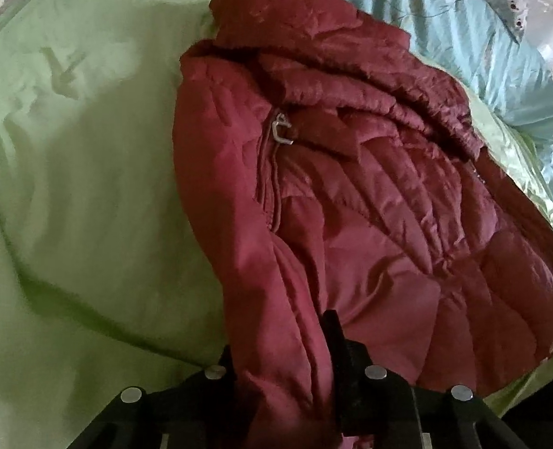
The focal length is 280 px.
How far is the point at (473, 64) from me, looking through this camera? 56.4 cm
How far is the green bedspread at (61, 171) from me, looking through this camera? 16.6 cm
How far is the red padded jacket at (337, 189) from me, looking through this camera? 20.8 cm
How far is the point at (316, 34) from me, looking through this camera? 28.3 cm
